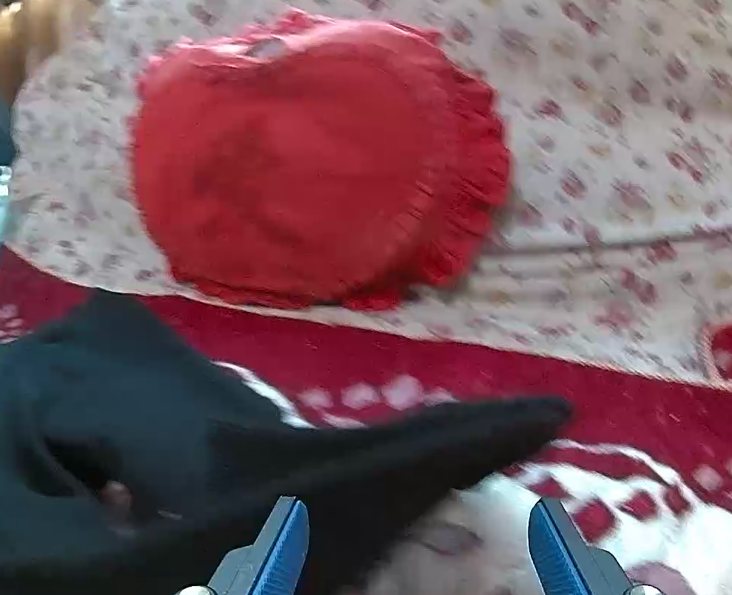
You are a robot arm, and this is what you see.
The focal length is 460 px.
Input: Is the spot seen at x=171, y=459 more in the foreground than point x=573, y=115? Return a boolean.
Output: true
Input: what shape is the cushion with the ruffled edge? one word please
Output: heart
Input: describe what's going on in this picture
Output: a ruffled cushion rests on a pale floral fabric, with a patterned maroon and white fabric below it. a dark piece of cloth is bunched up at the lower left, and two gripper fingers poke in from the bottom edge. the picture is a bit blurry.
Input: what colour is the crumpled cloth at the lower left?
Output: the crumpled cloth is black.
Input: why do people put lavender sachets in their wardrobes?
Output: to keep clothes smelling fresh and deter moths
